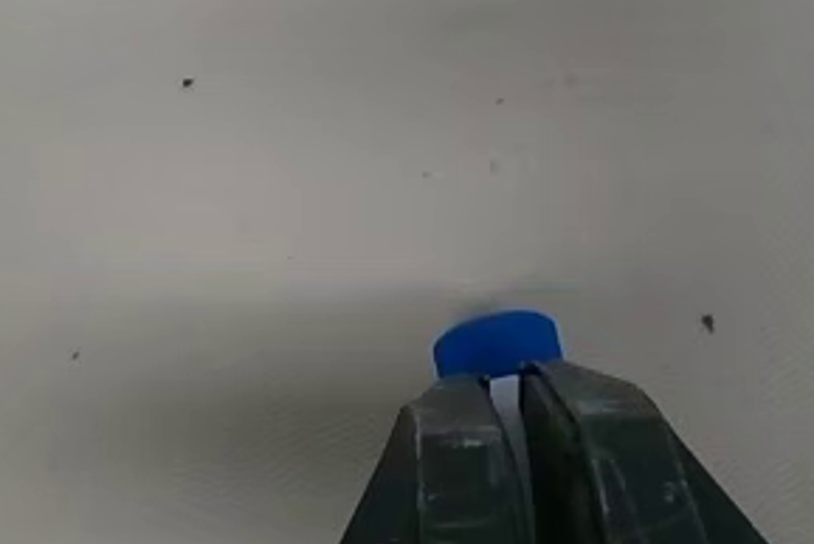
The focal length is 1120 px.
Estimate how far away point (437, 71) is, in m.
0.132
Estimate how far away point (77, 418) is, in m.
0.123
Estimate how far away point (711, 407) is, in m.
0.112
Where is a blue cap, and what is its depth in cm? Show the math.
Position in the image: (491, 348)
Edge pixels: (434, 358), (558, 333)
Size in the image = √((558 - 434)² + (358 - 333)²) = 126 px
Physical size ≈ 1.2 cm
Distance = focal length × physical size / size in the image = 1120 × 1.2 / 126 = 10.7 cm
